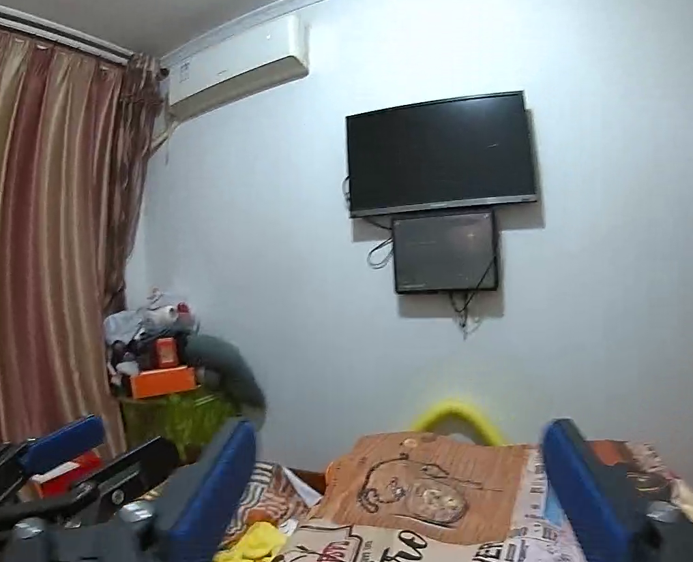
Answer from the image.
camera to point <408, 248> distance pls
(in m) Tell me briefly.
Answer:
Somewhere near 1.58 m.
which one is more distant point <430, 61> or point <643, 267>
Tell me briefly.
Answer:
I think point <430, 61>.
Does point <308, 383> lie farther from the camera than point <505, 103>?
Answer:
yes
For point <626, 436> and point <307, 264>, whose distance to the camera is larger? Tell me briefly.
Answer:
Point <307, 264>, it's more distant.
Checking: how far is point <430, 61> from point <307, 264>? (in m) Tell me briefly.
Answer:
I'd say 1.04 m.
